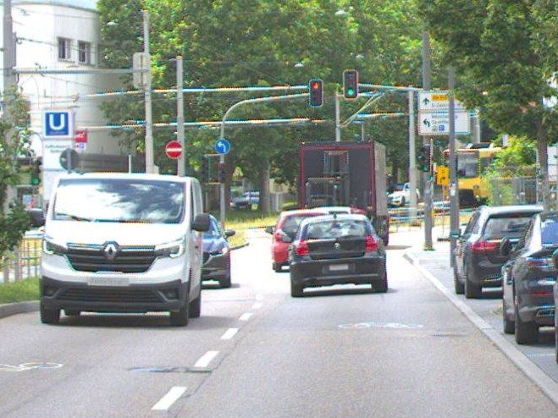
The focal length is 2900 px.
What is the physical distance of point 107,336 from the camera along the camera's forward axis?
32565mm

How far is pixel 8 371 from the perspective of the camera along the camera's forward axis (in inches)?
1014

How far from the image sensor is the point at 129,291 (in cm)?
3643

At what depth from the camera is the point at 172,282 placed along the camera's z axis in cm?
3645

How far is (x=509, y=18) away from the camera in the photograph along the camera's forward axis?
126 feet

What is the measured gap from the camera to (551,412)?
21637 millimetres
